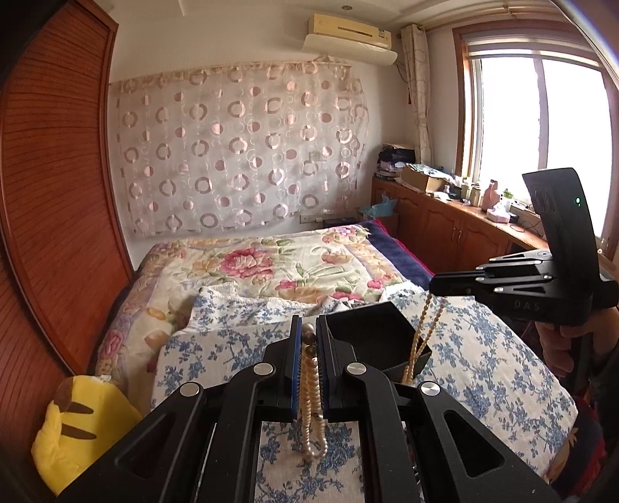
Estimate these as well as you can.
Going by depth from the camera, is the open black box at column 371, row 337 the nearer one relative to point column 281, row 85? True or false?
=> True
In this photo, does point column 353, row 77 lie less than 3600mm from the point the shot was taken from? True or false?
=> True
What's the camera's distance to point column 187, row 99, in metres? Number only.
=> 1.407
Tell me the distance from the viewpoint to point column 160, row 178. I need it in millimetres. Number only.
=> 1642
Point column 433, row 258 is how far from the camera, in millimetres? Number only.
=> 1653
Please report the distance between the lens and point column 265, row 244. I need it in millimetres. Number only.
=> 1362
